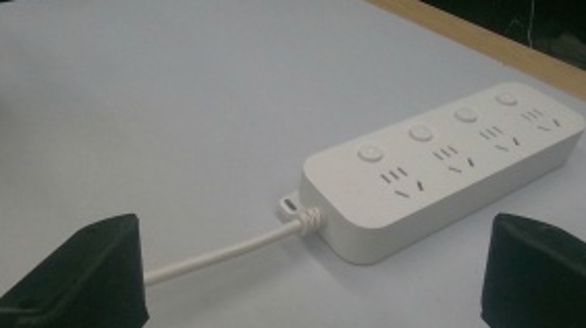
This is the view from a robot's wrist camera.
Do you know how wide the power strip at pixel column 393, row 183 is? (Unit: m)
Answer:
Somewhere near 0.074 metres.
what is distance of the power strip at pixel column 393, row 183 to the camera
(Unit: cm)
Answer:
25.7 centimetres or so.
